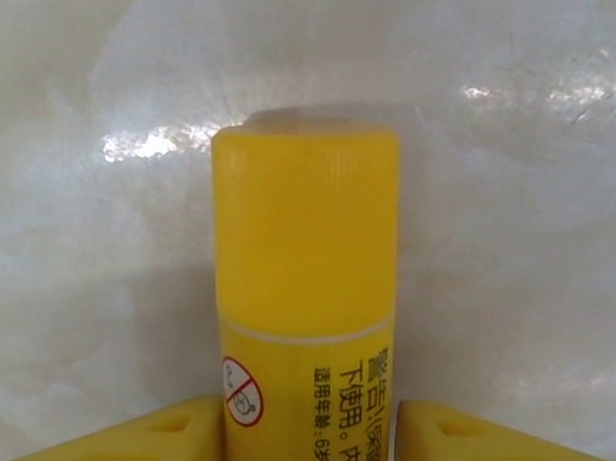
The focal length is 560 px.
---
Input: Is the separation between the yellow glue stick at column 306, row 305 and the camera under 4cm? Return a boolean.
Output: False
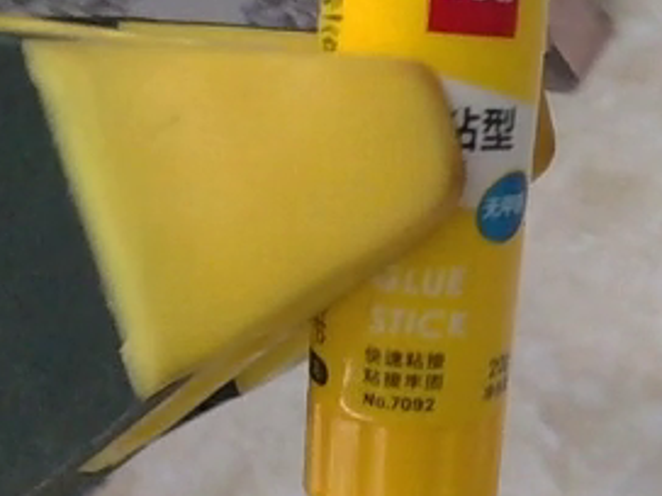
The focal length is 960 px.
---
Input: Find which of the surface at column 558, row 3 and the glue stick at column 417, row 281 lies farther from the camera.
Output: surface at column 558, row 3
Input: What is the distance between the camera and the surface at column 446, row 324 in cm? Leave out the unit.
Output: 10.5
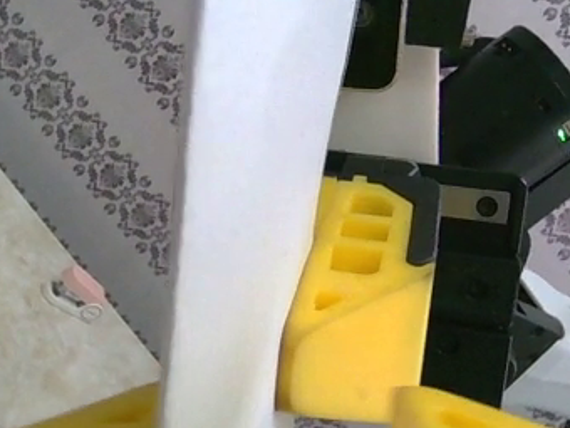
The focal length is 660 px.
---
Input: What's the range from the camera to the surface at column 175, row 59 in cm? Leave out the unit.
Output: 74.7
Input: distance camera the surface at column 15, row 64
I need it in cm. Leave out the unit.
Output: 76.5
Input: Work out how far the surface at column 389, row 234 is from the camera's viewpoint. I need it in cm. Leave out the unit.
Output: 14.5
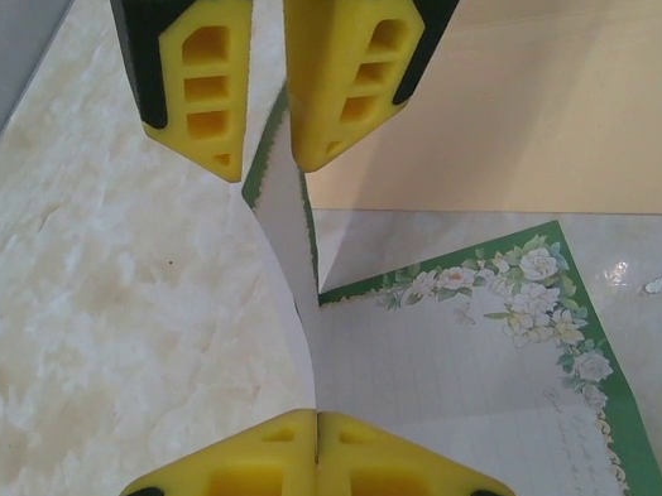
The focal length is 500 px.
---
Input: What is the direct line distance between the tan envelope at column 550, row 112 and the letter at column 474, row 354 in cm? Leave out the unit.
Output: 12.6
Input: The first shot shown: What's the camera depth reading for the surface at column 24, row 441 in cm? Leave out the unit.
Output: 10.6
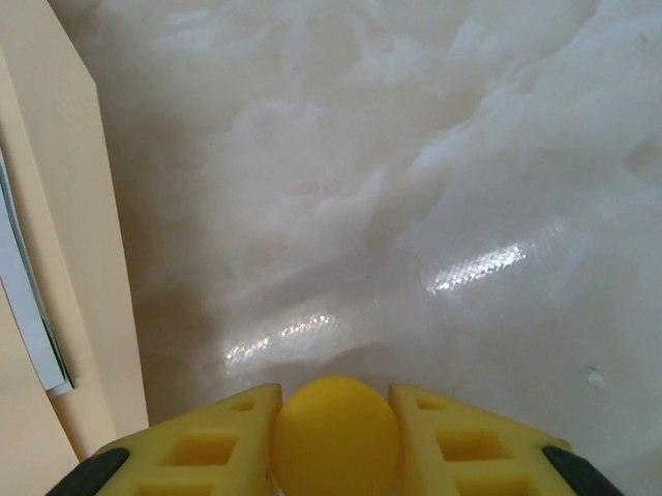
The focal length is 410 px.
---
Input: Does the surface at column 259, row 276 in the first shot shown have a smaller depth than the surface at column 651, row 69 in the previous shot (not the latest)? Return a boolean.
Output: True
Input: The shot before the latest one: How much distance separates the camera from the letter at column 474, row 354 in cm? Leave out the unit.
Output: 23.5
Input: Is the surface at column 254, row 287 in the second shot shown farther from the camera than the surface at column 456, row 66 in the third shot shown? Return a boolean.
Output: False
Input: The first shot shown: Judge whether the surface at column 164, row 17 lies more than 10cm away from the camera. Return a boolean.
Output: False
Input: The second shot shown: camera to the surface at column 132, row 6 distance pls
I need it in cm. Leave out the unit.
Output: 68.6
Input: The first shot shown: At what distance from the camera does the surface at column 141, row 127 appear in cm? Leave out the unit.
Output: 9.0
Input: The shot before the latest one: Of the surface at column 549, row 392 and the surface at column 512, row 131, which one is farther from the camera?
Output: surface at column 512, row 131
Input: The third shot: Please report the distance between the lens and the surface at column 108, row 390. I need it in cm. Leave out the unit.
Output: 66.4
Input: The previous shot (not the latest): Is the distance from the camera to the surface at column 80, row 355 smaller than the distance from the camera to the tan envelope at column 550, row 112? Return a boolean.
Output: False
